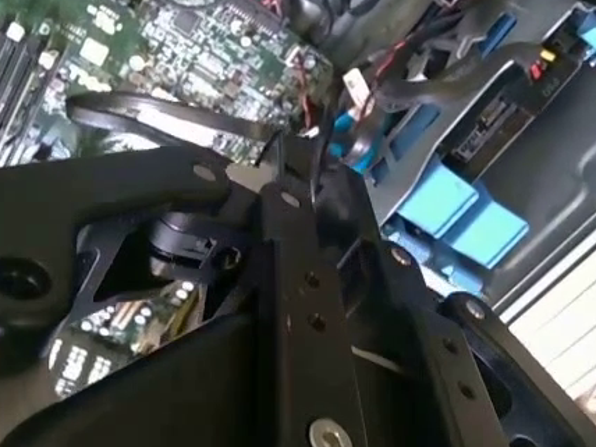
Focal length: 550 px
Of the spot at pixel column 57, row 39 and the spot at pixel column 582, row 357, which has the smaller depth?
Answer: the spot at pixel column 582, row 357
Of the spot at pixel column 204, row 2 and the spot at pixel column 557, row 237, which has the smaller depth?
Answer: the spot at pixel column 557, row 237
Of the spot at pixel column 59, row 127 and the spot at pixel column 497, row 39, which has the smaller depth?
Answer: the spot at pixel column 497, row 39
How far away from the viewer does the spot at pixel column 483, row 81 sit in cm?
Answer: 20.5 centimetres
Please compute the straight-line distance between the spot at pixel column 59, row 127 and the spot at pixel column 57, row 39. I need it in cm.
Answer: 5.5 centimetres
